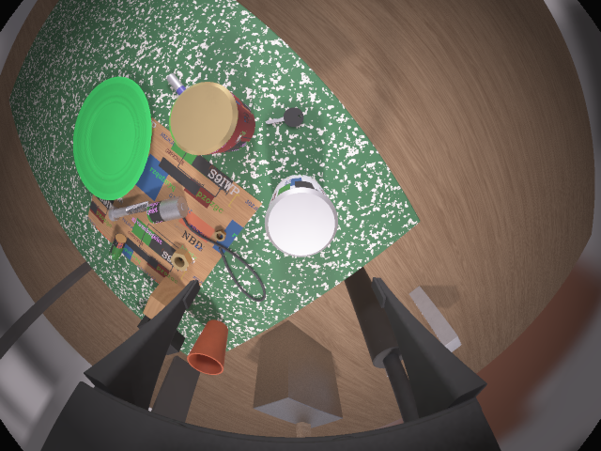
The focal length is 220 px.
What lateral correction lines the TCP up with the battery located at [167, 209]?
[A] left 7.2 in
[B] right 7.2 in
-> [A] left 7.2 in
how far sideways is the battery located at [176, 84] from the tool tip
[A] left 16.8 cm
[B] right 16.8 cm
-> [A] left 16.8 cm
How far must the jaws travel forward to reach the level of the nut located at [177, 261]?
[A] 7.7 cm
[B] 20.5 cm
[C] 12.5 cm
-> [B] 20.5 cm
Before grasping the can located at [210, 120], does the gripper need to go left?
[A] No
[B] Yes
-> [B] Yes
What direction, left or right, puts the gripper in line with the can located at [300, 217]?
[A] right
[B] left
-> [A] right
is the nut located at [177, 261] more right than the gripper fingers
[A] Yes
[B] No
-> [B] No
